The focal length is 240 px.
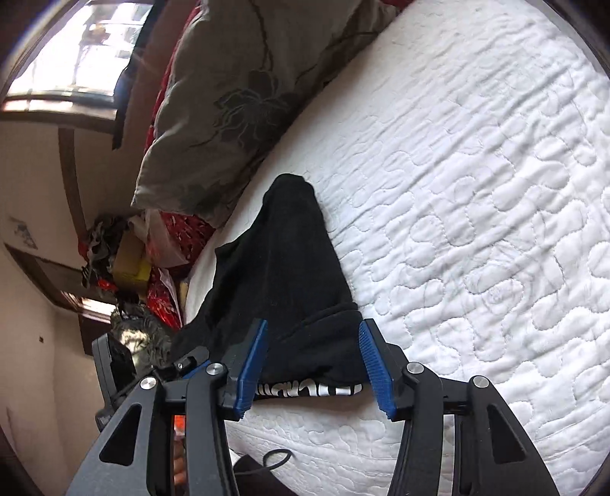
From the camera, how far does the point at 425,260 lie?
12.7cm

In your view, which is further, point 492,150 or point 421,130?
point 421,130

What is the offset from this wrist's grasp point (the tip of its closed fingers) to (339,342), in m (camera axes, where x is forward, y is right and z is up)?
(0.019, 0.018, -0.017)

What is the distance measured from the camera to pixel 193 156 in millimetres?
376

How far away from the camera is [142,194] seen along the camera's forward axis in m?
0.431

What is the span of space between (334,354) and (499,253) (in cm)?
11.6

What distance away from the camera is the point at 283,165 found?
322 mm

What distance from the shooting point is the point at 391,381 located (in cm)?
7.1

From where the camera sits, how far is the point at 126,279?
2.963 ft

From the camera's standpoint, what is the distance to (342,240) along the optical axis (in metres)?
0.190

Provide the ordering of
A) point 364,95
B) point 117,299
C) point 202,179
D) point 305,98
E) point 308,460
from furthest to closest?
1. point 117,299
2. point 202,179
3. point 305,98
4. point 364,95
5. point 308,460

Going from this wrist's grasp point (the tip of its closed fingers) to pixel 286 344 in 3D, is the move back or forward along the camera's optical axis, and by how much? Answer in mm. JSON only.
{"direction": "forward", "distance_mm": 42}

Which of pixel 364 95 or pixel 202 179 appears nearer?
pixel 364 95

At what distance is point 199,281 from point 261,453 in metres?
0.566

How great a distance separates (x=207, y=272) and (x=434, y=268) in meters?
0.591

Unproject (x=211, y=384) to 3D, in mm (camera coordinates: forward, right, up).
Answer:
(69, -35, -43)

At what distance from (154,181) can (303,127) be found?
13.68 inches

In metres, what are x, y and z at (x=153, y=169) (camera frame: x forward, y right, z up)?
(0.385, -0.332, 0.194)

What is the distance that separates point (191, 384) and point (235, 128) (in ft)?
1.305

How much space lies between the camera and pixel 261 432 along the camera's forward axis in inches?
9.46

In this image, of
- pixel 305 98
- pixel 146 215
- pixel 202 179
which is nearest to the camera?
pixel 305 98

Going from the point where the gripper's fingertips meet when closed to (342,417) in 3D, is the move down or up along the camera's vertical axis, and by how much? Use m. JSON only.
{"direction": "down", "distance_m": 0.085}

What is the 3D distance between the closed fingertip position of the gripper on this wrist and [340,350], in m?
0.032

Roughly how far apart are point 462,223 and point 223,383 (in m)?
0.139

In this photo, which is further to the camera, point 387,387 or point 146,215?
point 146,215

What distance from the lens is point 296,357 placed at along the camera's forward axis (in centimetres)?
16.3

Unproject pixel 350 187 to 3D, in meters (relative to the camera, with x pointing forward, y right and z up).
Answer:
(0.195, 0.035, 0.065)
